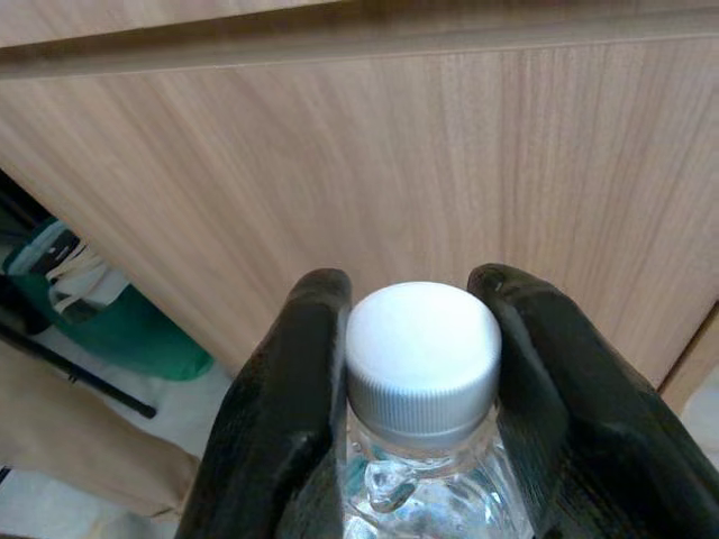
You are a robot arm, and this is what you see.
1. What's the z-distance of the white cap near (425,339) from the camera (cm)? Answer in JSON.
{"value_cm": 7.5}
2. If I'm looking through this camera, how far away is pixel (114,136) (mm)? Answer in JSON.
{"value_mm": 334}
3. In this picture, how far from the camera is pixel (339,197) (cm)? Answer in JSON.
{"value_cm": 28.7}
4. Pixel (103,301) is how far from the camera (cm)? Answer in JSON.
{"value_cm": 88.8}
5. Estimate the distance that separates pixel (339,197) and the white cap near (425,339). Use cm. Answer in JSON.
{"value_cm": 22.0}
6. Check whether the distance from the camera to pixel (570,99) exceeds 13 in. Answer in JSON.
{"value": false}
